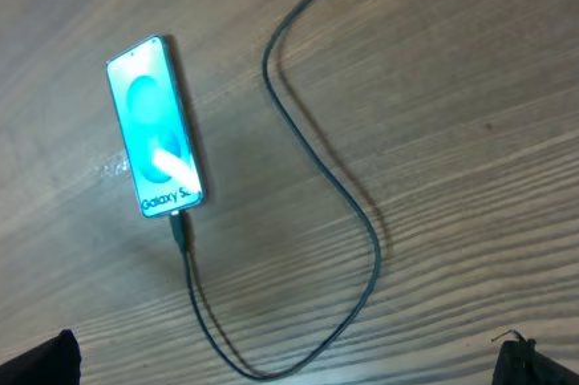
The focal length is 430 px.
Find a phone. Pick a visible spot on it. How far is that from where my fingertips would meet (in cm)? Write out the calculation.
Where the fingertips would meet: pixel (287, 360), depth ≈ 9.5 cm
Phone: pixel (140, 71), depth ≈ 36.9 cm
Ahead = object depth − fingertip depth = 36.9 − 9.5 = 27.4 cm
Right of the fingertips ≈ -12.7 cm
Down from the fingertips ≈ -14.7 cm
Total distance = √(ahead² + right² + down²) = √(27.4² + (-12.7)² + (-14.7)²) = 33.6 cm
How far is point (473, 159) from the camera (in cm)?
27.2
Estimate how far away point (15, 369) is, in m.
0.074
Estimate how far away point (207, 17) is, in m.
0.346
